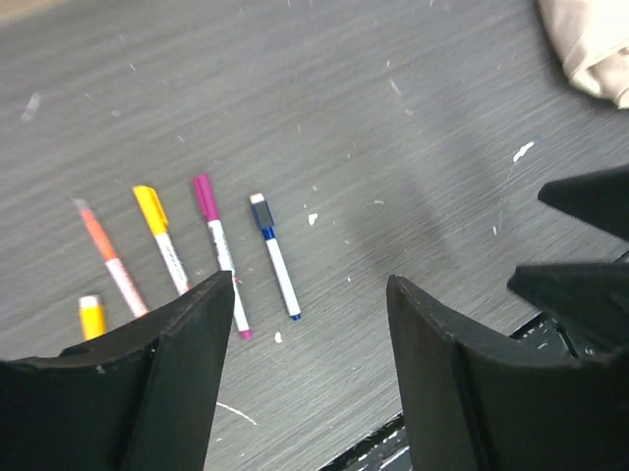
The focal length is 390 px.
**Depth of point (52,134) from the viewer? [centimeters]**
30.2 cm, roughly.

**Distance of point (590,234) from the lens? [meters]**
Around 0.404 m.

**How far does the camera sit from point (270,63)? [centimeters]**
Depth: 34.5 cm.

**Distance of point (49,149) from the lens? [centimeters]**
I'd estimate 30.0 cm.

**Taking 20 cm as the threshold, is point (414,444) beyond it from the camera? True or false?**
false

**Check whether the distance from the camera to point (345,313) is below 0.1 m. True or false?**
false

